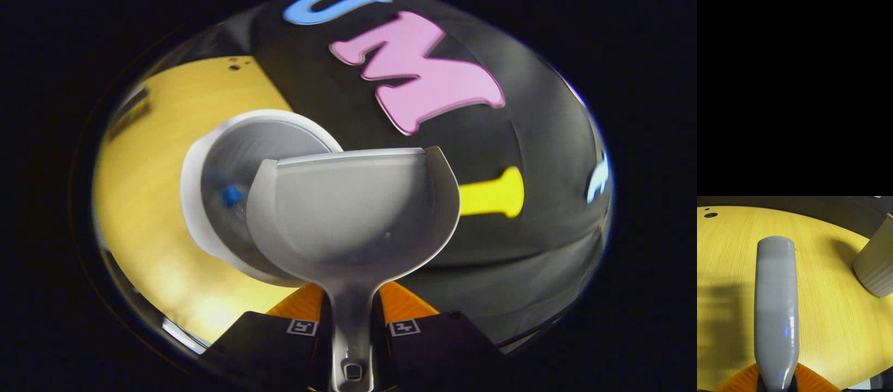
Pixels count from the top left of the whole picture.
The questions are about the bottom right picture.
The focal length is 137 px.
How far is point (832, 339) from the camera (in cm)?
26.4
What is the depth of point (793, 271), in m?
0.12
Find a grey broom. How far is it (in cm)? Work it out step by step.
Location: (776, 307)
Edge pixels: (754, 344), (799, 344)
Size in the image = 799 - 754 = 45 px
Actual size ≈ 3.5 cm
Distance from the camera = focal length × actual size / size in the image = 137 × 3.5 / 45 = 10.7 cm
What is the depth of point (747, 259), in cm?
32.0
